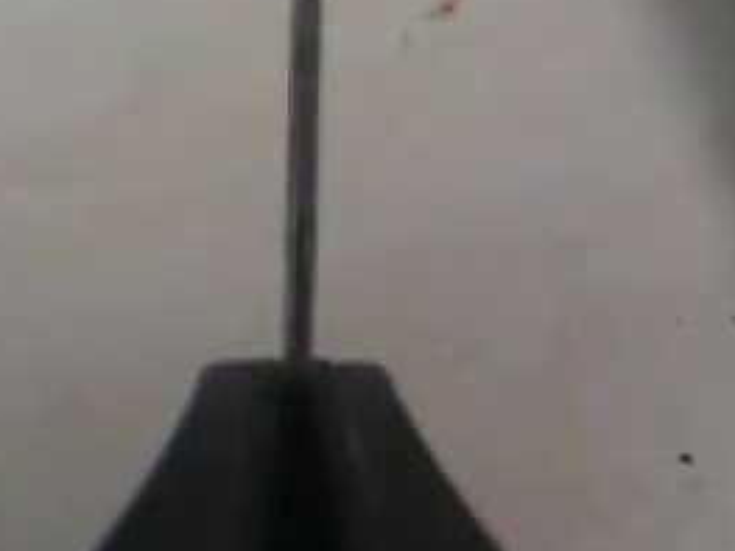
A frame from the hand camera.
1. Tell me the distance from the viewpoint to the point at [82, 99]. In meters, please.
Somewhere near 0.216 meters.
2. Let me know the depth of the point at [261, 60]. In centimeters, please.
That's 21.9 centimeters.
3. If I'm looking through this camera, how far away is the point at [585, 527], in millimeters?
I'd estimate 232 millimeters.
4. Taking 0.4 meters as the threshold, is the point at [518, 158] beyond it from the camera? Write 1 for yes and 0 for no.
0
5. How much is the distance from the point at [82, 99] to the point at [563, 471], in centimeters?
That's roughly 9.8 centimeters.
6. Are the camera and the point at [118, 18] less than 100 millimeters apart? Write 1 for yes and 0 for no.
0
